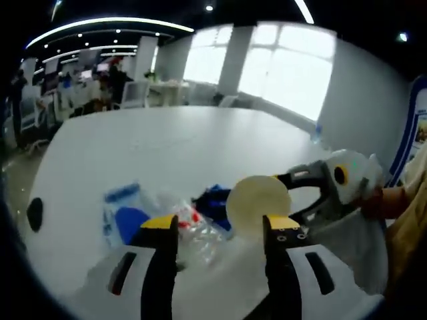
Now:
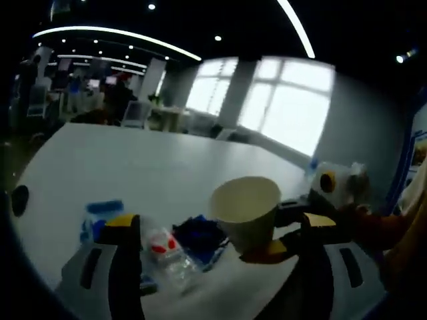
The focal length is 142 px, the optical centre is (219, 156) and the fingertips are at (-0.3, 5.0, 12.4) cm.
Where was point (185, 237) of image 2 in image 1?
[205, 208]
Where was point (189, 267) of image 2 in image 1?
[214, 237]
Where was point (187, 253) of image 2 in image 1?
[211, 223]
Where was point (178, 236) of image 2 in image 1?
[199, 208]
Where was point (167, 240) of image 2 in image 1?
[189, 214]
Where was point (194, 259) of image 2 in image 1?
[218, 228]
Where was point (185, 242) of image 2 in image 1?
[206, 213]
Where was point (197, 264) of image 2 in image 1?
[221, 233]
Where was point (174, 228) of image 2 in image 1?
[193, 201]
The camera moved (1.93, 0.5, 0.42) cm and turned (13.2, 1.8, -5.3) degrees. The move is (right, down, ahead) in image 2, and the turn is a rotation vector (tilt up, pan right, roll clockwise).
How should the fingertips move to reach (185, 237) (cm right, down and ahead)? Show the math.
In image 1: (205, 208)
Lens distortion: too large to triangulate
Depth: about 25.2 cm
Right of the camera: about -7.0 cm
Down from the camera: about 16.6 cm
Offset = (right, down, depth) - fingertips = (-7.0, 16.6, 25.2) - (-0.3, 5.0, 12.4) = (-6.7, 11.6, 12.8) cm
Would the fingertips close on that exact spot? no
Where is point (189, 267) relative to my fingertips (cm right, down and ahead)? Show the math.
In image 1: (214, 237)
Lens distortion: too large to triangulate
Depth: about 19.6 cm
Right of the camera: about -5.4 cm
Down from the camera: about 20.2 cm
Offset = (right, down, depth) - fingertips = (-5.4, 20.2, 19.6) - (-0.3, 5.0, 12.4) = (-5.1, 15.2, 7.2) cm
Would the fingertips close on that exact spot? no
